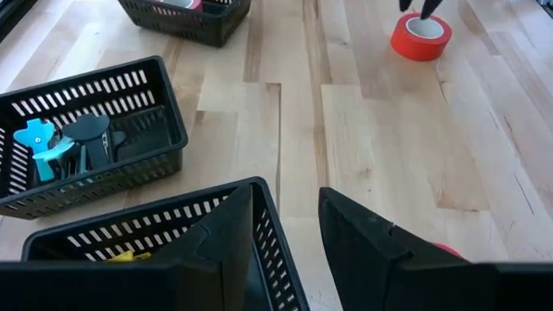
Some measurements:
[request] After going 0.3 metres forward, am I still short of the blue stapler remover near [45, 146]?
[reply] no
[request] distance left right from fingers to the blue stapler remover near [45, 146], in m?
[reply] left 0.189 metres
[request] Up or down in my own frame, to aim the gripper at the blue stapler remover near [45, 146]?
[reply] down
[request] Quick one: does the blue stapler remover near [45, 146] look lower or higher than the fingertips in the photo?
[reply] higher
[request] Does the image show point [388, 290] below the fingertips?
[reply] yes
